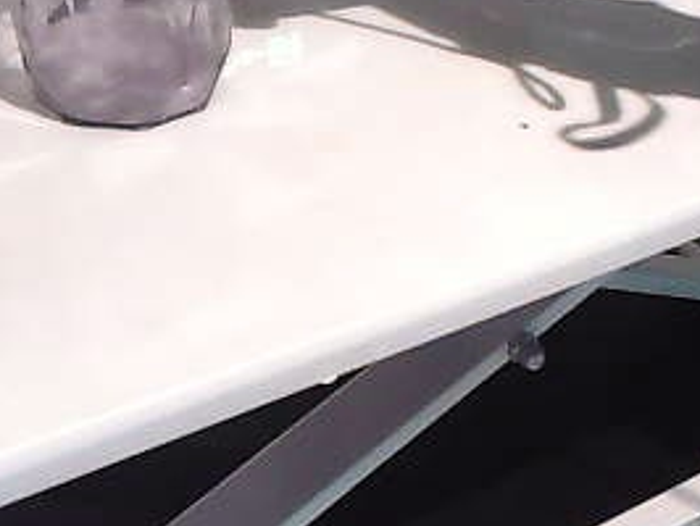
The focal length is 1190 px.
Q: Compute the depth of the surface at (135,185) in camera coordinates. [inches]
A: around 15.3 in
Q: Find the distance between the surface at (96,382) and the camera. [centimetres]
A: around 31.5 cm
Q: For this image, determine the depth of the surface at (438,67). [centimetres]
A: around 46.0 cm
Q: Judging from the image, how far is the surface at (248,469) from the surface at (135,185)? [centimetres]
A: around 19.8 cm
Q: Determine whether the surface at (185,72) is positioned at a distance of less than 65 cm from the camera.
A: yes
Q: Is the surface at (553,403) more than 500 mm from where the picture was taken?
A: yes
